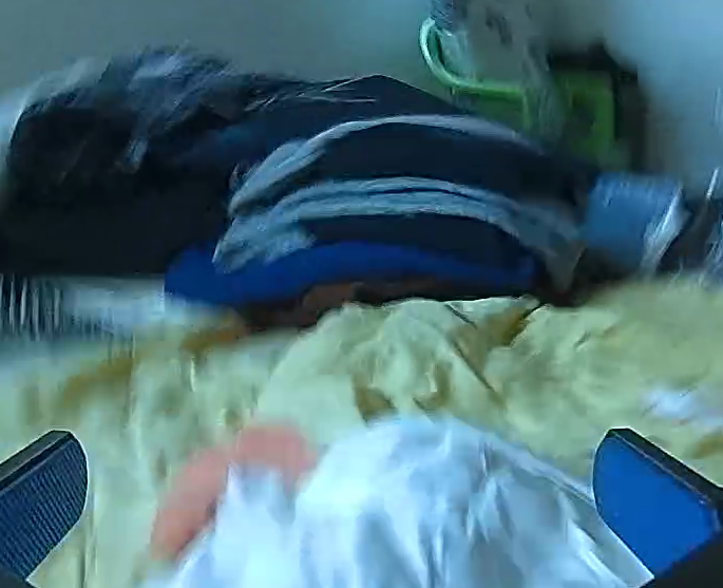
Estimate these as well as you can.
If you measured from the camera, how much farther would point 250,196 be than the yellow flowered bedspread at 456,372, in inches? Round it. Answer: 7 inches
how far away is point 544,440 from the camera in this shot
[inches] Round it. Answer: 15 inches
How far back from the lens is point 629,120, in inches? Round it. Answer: 91 inches
